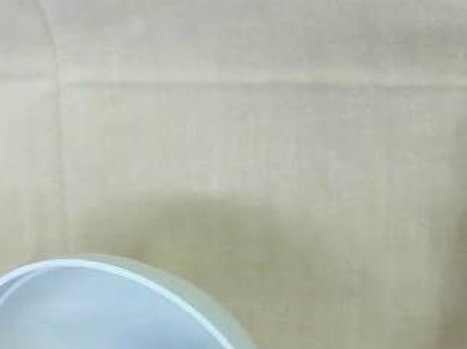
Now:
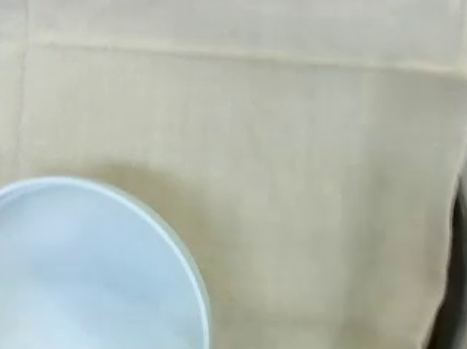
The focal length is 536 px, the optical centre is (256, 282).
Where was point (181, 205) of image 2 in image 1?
[248, 257]
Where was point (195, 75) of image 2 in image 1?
[251, 109]
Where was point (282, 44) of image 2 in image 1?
[349, 67]
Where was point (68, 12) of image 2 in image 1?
[99, 45]
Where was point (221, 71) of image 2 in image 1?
[281, 103]
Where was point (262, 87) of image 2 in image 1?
[331, 119]
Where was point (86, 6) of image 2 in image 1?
[118, 36]
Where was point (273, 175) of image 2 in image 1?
[350, 220]
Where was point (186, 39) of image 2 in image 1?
[236, 67]
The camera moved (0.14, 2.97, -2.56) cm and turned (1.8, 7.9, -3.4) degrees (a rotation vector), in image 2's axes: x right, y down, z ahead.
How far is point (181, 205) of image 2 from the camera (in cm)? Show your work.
Match in image 1: (248, 257)
Lens distortion: small
With the camera's turn undone = (248, 257) rotated by (-1.8, -7.9, 3.4) degrees = (175, 271)
Shift in y = 271 - 205 = 66 px
Pixels from centre = 271 - 282 = -11 px
Depth = (focal length × move down - pixels from centre × move ahead) / shift = (536 × 2.97 - (-11) × (-2.56)) / 66 = (1591.92 - 28.16) / 66 = 1563.76 / 66 = 23.7 cm
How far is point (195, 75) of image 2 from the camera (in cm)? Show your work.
Match in image 1: (251, 109)
Lens distortion: too large to triangulate
Depth ≈ 21.7 cm
